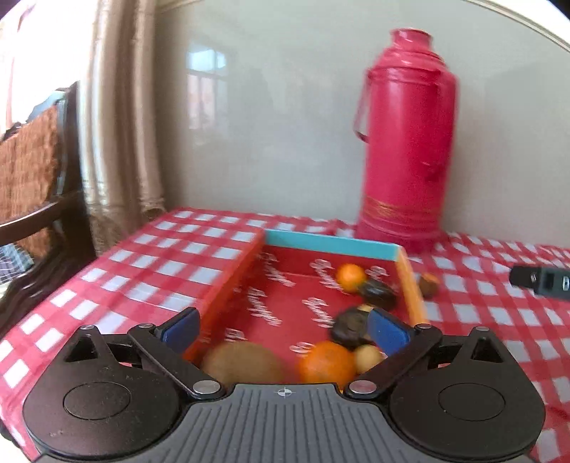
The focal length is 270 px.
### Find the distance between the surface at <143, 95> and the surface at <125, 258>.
around 375 mm

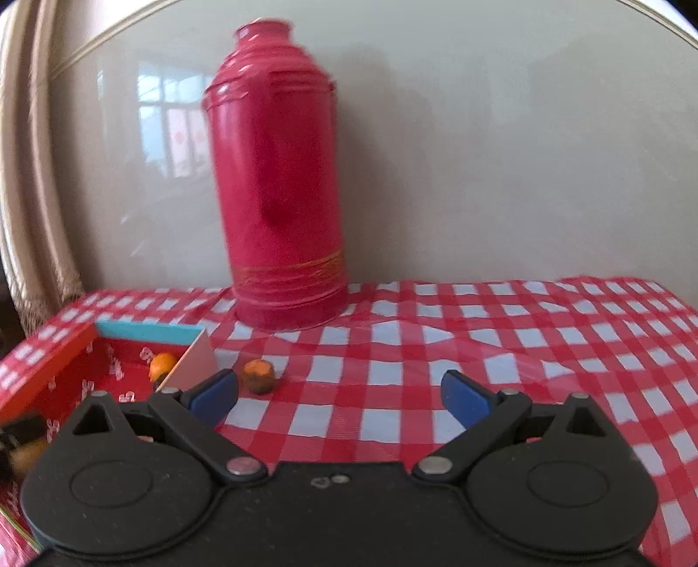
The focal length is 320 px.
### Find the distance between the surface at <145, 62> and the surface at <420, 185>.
around 530 mm

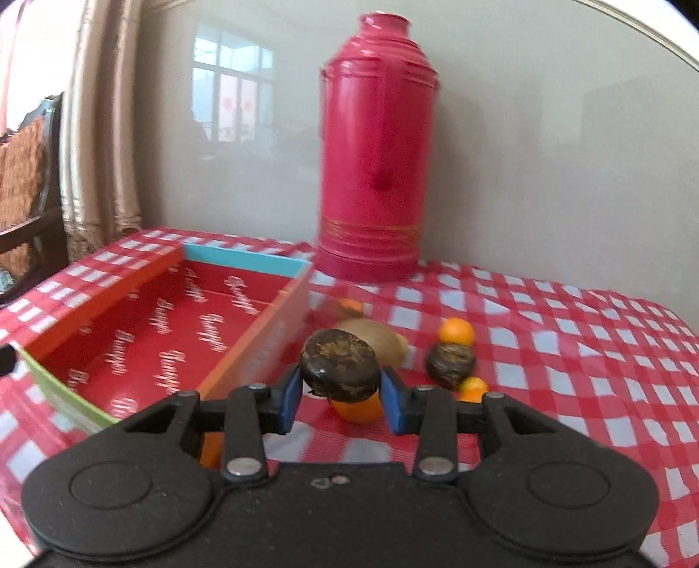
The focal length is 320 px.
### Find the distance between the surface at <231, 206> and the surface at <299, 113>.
around 223 mm

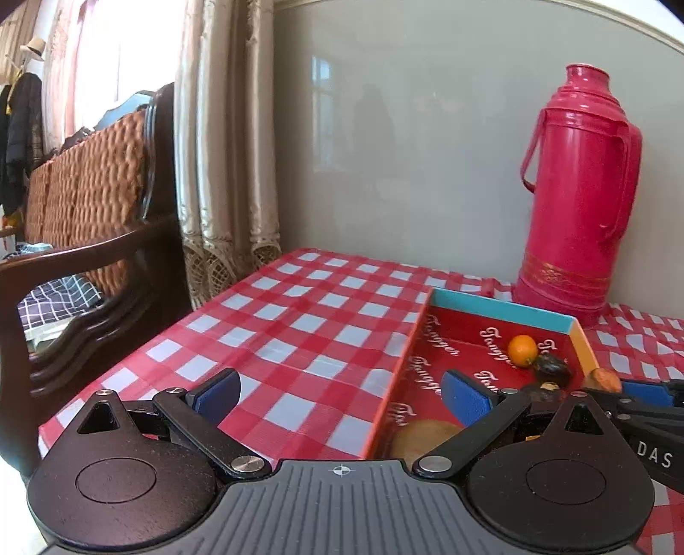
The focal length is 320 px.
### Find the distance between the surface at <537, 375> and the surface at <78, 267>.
around 692 mm

